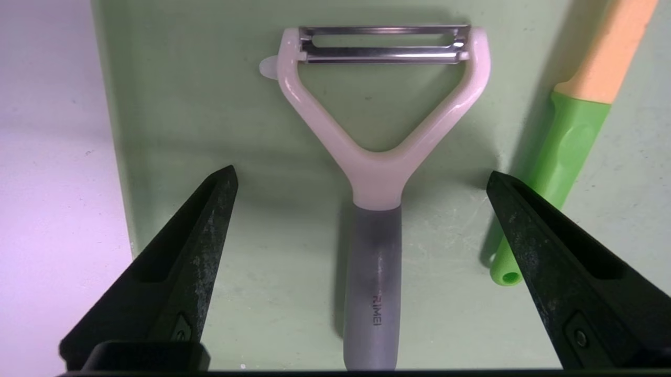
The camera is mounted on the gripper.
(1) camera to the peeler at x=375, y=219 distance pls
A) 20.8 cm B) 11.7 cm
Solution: B
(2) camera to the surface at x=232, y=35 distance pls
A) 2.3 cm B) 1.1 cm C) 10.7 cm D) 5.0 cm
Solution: C
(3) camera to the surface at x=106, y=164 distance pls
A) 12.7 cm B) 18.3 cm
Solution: A
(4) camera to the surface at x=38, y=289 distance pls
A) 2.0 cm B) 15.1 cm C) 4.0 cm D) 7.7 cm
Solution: B
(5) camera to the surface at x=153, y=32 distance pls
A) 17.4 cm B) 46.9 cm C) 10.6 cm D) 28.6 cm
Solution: C
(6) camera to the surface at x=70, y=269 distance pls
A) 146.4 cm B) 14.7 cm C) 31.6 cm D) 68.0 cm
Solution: B
